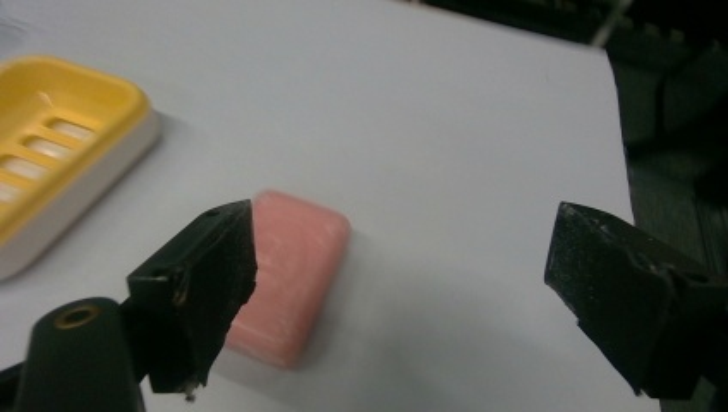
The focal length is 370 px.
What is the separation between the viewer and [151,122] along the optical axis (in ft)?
0.739

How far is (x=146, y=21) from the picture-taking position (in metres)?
0.327

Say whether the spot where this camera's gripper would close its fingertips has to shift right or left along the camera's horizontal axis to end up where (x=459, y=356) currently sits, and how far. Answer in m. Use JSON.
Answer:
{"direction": "right", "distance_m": 0.038}

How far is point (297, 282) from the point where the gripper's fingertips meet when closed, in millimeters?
70

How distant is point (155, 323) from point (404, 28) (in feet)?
1.181

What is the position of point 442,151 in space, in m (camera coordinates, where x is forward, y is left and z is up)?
(0.265, -0.056, 0.038)

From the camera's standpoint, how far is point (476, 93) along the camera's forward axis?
309mm

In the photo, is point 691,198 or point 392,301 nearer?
point 392,301

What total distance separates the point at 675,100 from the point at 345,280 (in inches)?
70.69

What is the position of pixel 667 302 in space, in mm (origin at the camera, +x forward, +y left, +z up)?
(60, -49, -16)

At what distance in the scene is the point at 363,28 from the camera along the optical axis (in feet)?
1.159

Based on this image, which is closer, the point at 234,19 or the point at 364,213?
the point at 364,213

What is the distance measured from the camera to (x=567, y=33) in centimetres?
155.9

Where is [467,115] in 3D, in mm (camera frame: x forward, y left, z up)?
(291, -82, 70)

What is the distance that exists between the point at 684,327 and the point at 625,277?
11 mm

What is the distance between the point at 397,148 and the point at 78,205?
19.0 centimetres

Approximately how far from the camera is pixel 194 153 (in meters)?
0.241

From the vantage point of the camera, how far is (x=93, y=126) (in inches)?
9.19

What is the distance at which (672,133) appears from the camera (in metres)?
1.307

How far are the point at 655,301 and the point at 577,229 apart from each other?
23 millimetres

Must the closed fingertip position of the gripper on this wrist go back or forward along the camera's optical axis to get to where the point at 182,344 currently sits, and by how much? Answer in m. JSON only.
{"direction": "back", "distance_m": 0.045}

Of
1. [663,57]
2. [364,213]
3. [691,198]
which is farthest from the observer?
[663,57]

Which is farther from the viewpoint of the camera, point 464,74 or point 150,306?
point 464,74

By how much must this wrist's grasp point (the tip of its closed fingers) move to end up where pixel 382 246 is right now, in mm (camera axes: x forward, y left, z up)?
(102, -2, -17)

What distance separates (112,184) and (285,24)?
21.2 cm

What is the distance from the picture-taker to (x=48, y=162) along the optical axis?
0.699 feet

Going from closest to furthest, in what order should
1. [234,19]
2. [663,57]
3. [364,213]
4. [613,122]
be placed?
[364,213] < [613,122] < [234,19] < [663,57]
